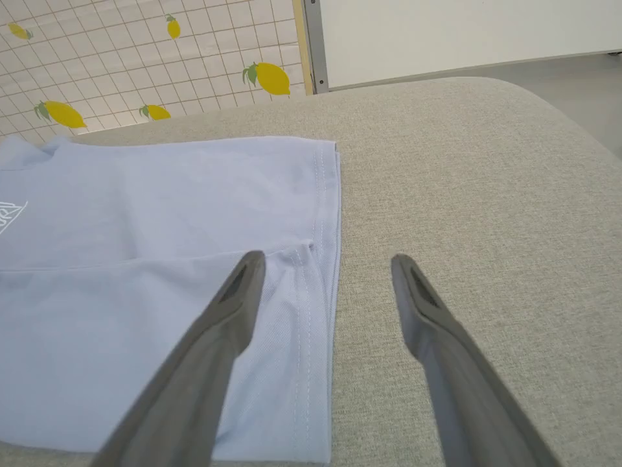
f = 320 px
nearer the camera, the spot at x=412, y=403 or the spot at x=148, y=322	The spot at x=412, y=403.
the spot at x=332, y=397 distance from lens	16.7 centimetres.
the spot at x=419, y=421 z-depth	15.6 centimetres.
